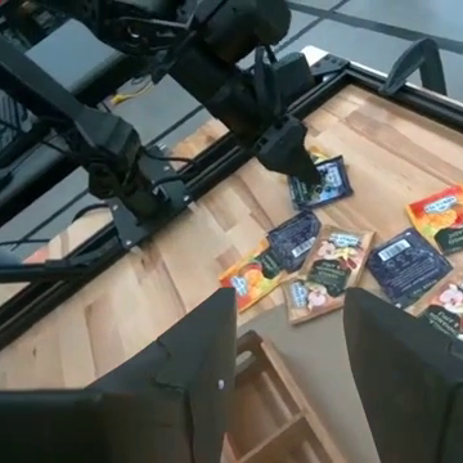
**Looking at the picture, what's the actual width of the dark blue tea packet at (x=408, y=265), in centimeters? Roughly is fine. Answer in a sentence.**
Width-wise, the dark blue tea packet at (x=408, y=265) comes in at 6 cm.

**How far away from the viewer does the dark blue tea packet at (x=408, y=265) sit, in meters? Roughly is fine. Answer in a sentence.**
The dark blue tea packet at (x=408, y=265) appears at a camera distance of 0.40 m.

